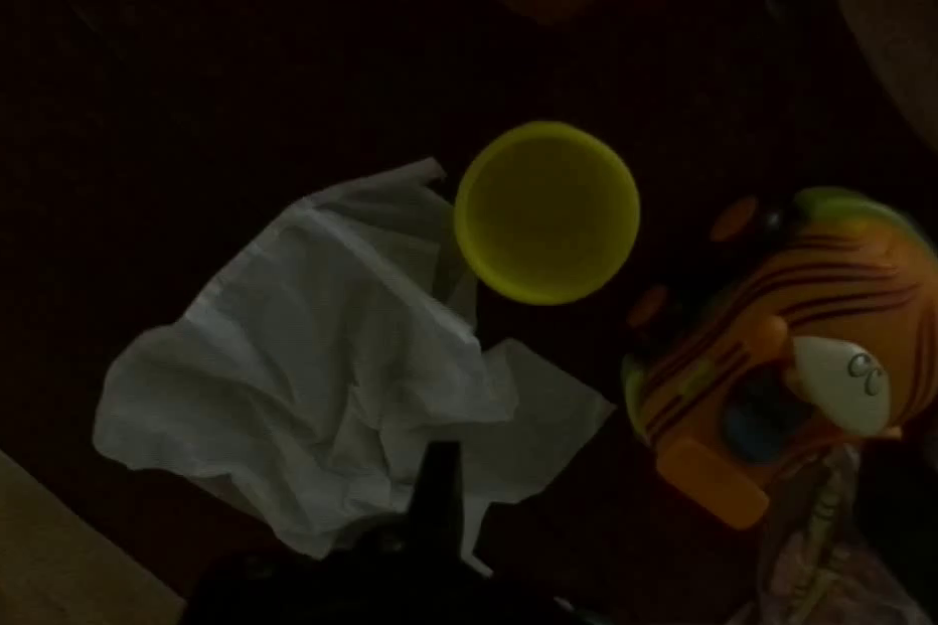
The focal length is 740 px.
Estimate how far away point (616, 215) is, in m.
0.243
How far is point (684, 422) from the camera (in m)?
0.259
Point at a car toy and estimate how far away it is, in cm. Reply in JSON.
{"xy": [823, 293], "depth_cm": 23.2}
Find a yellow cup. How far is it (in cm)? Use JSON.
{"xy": [546, 213], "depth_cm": 26.0}
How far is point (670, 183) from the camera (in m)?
0.265
